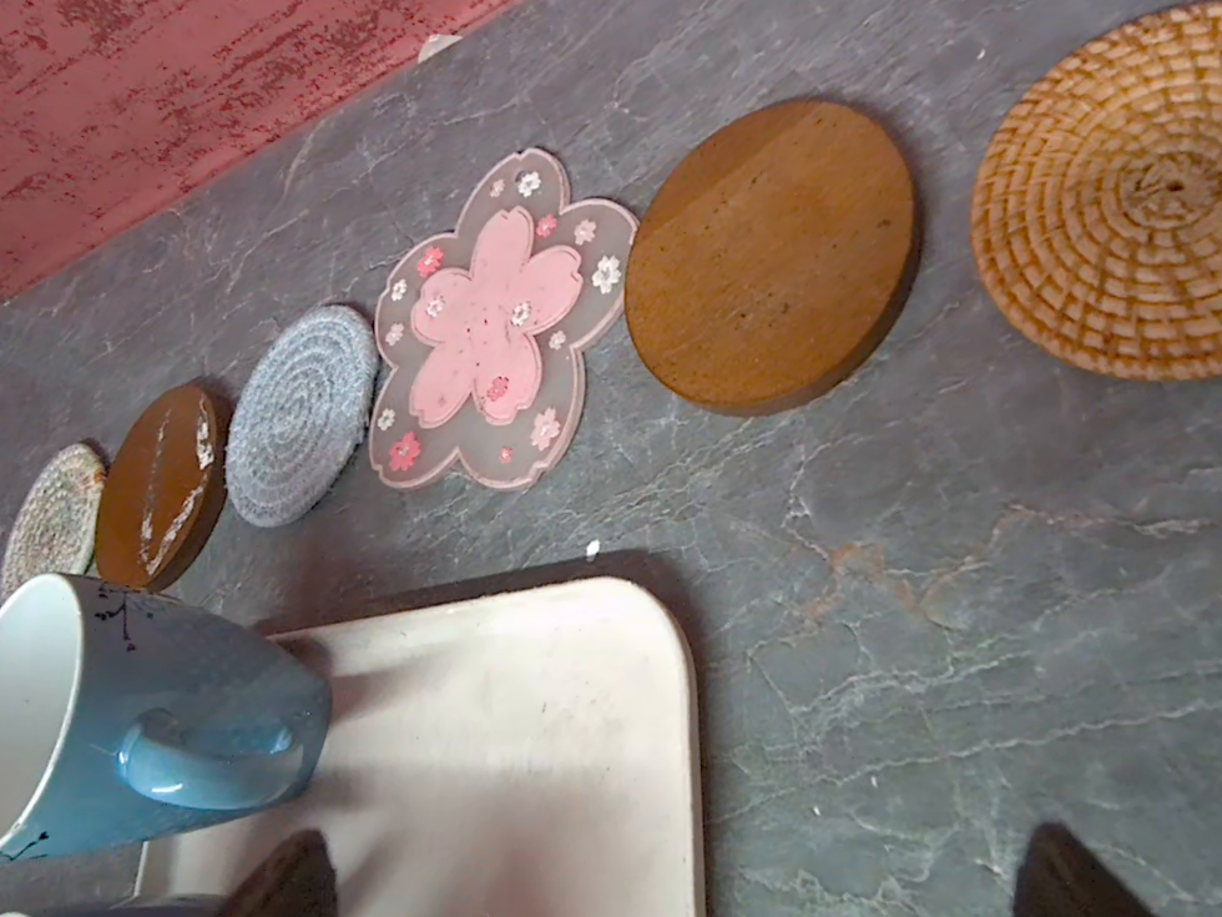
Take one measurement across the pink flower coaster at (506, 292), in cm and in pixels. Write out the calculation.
Real size: about 14.3 cm
Opposite edges: (431, 481), (556, 161)
Size in pixels = sqrt((556 - 431)^2 + (481 - 161)^2) = 344 px
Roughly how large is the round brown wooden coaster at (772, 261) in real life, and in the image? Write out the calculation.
Real size: about 10.8 cm
Opposite edges: (685, 398), (865, 116)
Size in pixels = sqrt((865 - 685)^2 + (398 - 116)^2) = 335 px
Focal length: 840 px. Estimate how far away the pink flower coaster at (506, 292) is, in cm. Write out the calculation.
Distance from the camera = focal length * real size / size in pixels = 840 * 14.3 / 344 = 34.9 cm
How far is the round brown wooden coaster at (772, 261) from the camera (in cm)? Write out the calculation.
Distance from the camera = focal length * real size / size in pixels = 840 * 10.8 / 335 = 27.1 cm
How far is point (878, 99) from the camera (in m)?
0.299
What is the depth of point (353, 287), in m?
0.439
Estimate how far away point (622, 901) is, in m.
0.251
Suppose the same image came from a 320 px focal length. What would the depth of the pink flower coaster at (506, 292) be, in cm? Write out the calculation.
Distance from the camera = focal length * real size / size in pixels = 320 * 14.3 / 344 = 13.3 cm
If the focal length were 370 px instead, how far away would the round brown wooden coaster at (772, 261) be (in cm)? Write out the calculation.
Distance from the camera = focal length * real size / size in pixels = 370 * 10.8 / 335 = 11.9 cm
